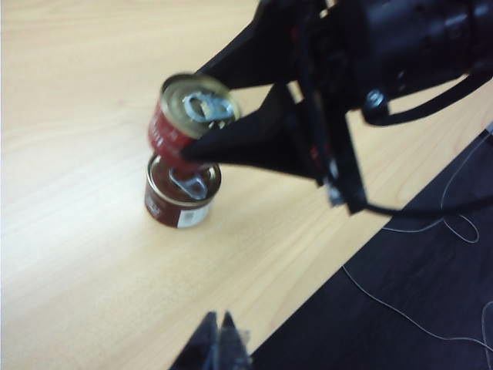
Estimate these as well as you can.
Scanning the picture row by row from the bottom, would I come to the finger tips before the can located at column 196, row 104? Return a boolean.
True
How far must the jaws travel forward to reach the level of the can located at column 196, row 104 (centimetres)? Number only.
15.0
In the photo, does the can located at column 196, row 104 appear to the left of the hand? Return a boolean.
True
